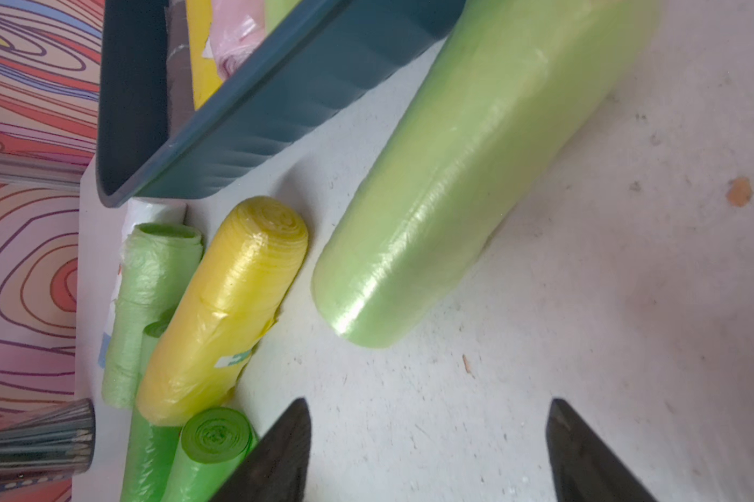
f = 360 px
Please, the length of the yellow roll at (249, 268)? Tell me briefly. About 0.159m, I think.
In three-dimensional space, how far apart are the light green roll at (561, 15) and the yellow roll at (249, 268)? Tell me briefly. About 0.187m.
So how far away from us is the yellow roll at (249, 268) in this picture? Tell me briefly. Estimated at 0.201m.
